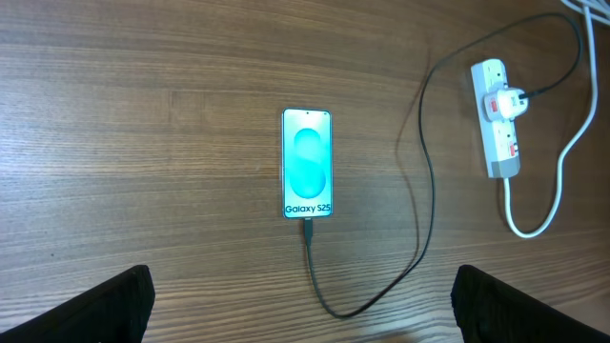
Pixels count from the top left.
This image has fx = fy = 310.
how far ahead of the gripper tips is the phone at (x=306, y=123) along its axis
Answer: About 13.2 in.
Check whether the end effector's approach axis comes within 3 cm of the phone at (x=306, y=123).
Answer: No.
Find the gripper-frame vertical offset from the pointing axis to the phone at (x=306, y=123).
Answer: 2.1 in down.
